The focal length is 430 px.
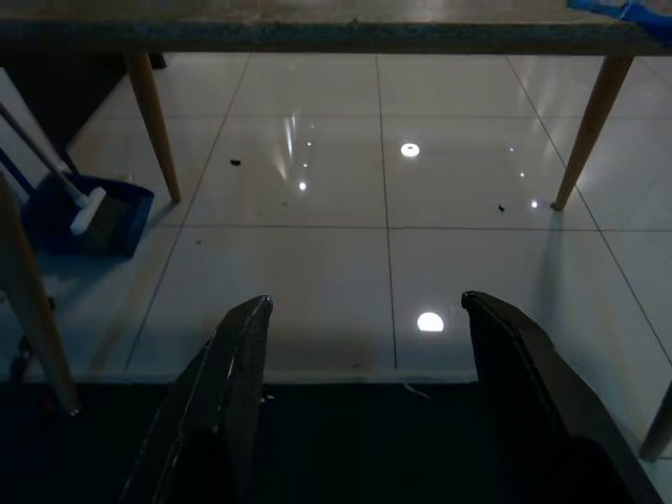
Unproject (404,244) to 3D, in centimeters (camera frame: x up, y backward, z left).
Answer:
(0.5, -114.0, -17.9)

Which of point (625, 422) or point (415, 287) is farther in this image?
point (415, 287)

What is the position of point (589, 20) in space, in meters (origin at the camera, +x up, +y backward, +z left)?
(0.134, -0.257, -0.150)

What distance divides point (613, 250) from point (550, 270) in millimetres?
190

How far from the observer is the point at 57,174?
103.4 centimetres

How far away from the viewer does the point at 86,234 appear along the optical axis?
3.482 ft

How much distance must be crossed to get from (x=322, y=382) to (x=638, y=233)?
91.6 cm

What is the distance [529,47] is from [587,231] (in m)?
1.042

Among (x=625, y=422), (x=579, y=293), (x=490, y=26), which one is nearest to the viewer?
(x=490, y=26)

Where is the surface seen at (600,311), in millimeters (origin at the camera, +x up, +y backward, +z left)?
(-150, -985, -600)

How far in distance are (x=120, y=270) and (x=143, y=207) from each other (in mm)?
224

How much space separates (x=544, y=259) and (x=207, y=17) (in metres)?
1.033

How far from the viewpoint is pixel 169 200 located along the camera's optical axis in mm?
1290

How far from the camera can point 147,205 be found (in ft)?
4.143

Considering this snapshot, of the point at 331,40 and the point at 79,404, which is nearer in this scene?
the point at 331,40

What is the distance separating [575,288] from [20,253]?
3.611ft

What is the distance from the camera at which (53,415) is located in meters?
0.858

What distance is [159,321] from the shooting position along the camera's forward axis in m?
1.003

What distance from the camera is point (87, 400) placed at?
876 millimetres

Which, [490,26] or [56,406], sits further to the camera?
[56,406]

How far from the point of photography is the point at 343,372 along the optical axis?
905 mm

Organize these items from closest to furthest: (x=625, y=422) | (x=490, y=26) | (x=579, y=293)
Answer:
(x=490, y=26), (x=625, y=422), (x=579, y=293)

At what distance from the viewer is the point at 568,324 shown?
3.161ft
